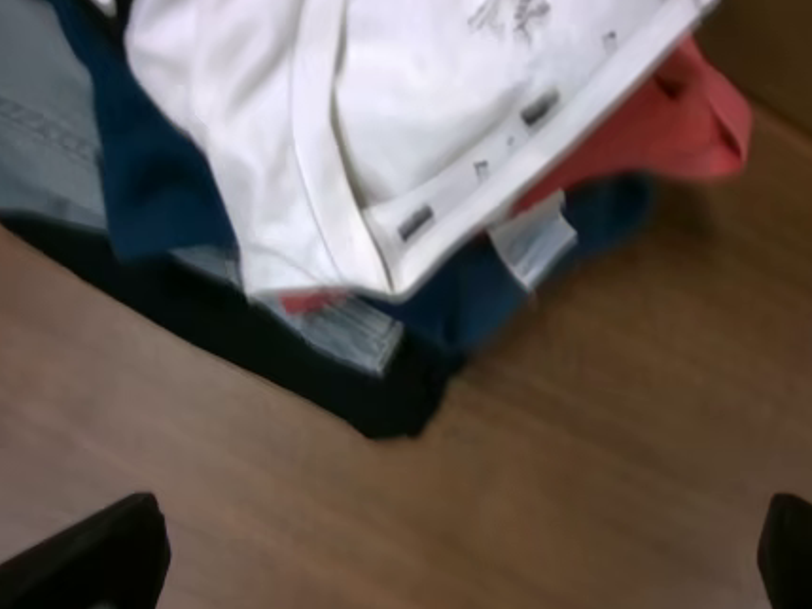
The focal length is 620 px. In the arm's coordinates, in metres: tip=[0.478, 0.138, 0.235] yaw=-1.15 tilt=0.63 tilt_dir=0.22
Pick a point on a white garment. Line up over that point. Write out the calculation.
White garment: at (347, 76)
Going straight down, the gripper lands at: (399, 439)
Gap right in the picture ≈ -0.027 m
Gap up in the picture ≈ 0.123 m
Picture right, in the arm's axes = (cos(yaw), sin(yaw)) = (cos(-1.15), sin(-1.15)) = (0.408, -0.913)
Picture up, in the arm's axes = (-sin(yaw), cos(yaw)) = (0.913, 0.408)
Move = gap right × picture right + gap up × picture up = -0.027 × (0.408, -0.913) + 0.123 × (0.913, 0.408) = (0.101, 0.075) m
Goal = tip + move = (0.478, 0.138) + (0.101, 0.075) = (0.579, 0.213) m
Length of the move = √(0.101² + 0.075²) = 0.126 m
Lined up already (within 0.02 m)? 0.126 ≥ 0.02, so no
